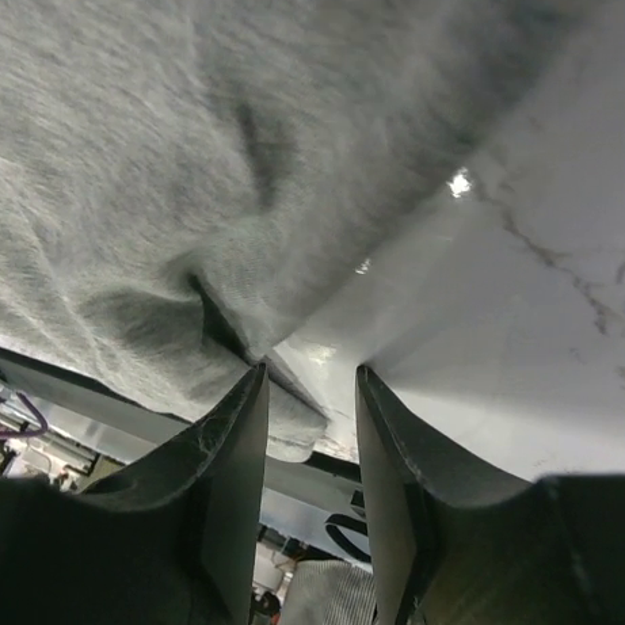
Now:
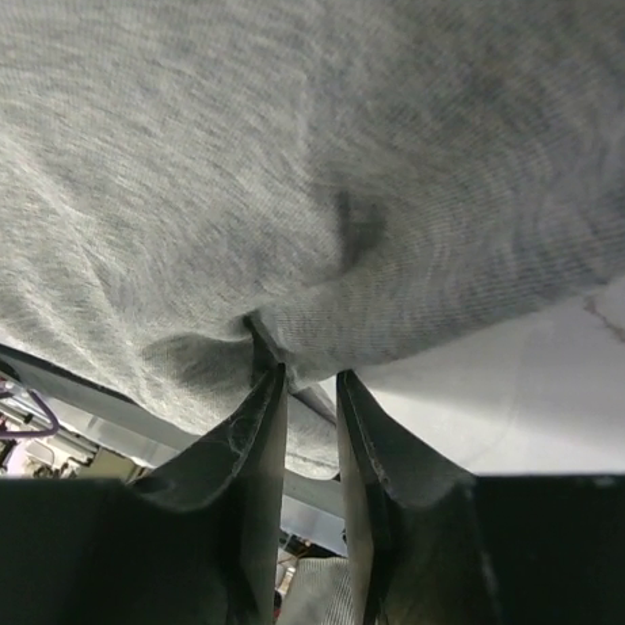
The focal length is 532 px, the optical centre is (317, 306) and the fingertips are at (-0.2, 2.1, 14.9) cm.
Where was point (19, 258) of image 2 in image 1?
out of view
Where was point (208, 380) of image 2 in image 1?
[153, 341]
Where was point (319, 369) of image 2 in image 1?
[267, 327]
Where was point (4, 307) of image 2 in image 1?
out of view
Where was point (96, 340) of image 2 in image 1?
[48, 310]
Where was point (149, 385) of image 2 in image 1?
[104, 356]
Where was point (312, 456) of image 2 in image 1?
[281, 434]
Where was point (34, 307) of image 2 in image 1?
out of view
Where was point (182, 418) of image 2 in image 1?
[140, 391]
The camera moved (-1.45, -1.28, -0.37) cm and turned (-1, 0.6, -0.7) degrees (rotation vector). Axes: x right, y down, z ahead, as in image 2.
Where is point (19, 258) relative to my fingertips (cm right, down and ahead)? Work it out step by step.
Match in image 1: out of view, so can't triangulate
Depth ≈ 13.4 cm
Right of the camera = (x − centre x) × depth ÷ focal length = (19 − 317) × 13.4 ÷ 532 = -7.5 cm
Down from the camera = (y − centre y) × depth ÷ focal length = (258 − 306) × 13.4 ÷ 532 = -1.2 cm
Offset = (right, down, depth) − fingertips = (-7.5, -1.2, 13.4) − (-0.2, 2.1, 14.9) = (-7.3, -3.3, -1.5) cm
Between the fingers? no
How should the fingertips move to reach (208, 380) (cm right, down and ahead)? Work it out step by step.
Match in image 1: (153, 341)
Lens distortion: small
Without the rotation = (153, 341) rotated by (1, -0.6, 0.7) degrees = (147, 330)
Shift in x = 147 − 208 = -61 px
Pixels from centre = 147 − 317 = -170 px
Depth = (focal length × move right − pixels from centre × move ahead) ÷ shift = (532 × (-1.45) − (-170) × (-0.37)) ÷ (-61) = (-771.4 − 62.9) ÷ (-61) = -834.3 ÷ (-61) = 13.7 cm
Right of the camera = (x − centre x) × depth ÷ focal length = (208 − 317) × 13.7 ÷ 532 = -2.8 cm
Down from the camera = (y − centre y) × depth ÷ focal length = (380 − 306) × 13.7 ÷ 532 = 1.9 cm
Offset = (right, down, depth) − fingertips = (-2.8, 1.9, 13.7) − (-0.2, 2.1, 14.9) = (-2.6, -0.2, -1.2) cm
Between the fingers? maybe
